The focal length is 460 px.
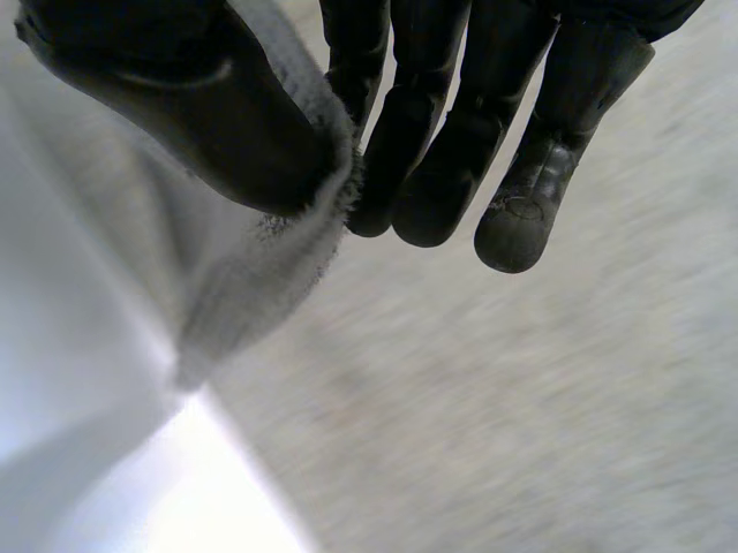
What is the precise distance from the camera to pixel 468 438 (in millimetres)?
514

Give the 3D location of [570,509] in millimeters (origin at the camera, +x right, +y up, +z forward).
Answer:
(229, -265, 502)

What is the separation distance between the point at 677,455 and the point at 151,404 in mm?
564

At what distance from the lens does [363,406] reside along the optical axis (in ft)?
1.734

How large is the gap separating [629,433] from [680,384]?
0.248ft

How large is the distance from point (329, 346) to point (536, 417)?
9.67 inches

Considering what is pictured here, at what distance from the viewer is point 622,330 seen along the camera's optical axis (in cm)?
48.4

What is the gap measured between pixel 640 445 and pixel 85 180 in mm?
717

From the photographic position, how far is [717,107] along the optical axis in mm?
456

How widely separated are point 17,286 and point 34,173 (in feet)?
0.631

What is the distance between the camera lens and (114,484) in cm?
39.4

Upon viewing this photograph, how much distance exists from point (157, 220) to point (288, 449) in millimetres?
320

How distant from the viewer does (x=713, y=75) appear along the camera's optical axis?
1.491ft

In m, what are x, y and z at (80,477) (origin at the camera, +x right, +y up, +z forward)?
(-0.240, -0.173, 0.379)

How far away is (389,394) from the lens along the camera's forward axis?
0.523 meters

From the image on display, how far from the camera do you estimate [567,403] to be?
49.6 cm

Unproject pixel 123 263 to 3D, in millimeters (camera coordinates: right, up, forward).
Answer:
(-298, 12, 560)

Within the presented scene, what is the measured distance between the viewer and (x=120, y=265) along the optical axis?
1.838 ft
